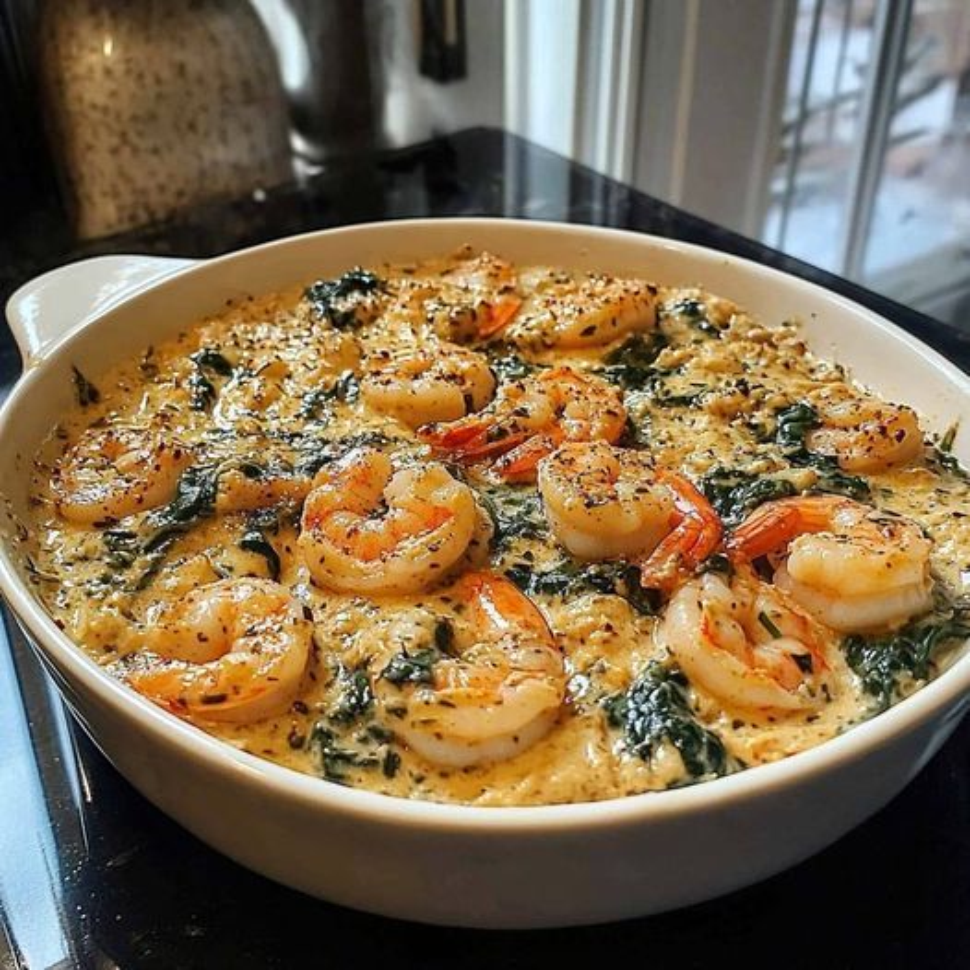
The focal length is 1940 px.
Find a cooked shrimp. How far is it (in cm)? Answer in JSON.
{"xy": [841, 559], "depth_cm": 49.9}
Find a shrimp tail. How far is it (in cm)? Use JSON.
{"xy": [683, 535], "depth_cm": 53.0}
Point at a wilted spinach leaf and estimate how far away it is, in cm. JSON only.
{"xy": [666, 721], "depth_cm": 48.0}
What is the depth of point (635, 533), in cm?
52.7
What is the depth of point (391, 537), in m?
0.52
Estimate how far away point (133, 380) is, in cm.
63.1
